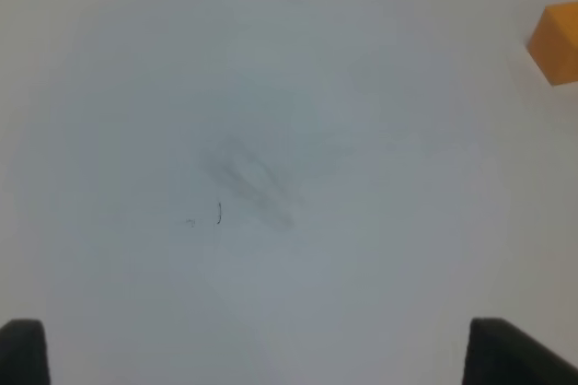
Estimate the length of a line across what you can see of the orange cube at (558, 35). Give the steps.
Real span ≈ 5.4 cm
Edge pixels: (558, 4), (558, 84)
Span in pixels = 84 - 4 = 80 px
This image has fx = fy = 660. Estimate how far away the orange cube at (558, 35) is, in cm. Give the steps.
Depth = focal length · real span / span in pixels = 660 · 5.4 / 80 = 44.6 cm
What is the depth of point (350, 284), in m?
0.38
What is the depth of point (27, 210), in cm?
40.8
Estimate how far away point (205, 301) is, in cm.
37.6
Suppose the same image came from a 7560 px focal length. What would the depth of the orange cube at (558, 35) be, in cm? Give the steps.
Depth = focal length · real span / span in pixels = 7560 · 5.4 / 80 = 510.3 cm
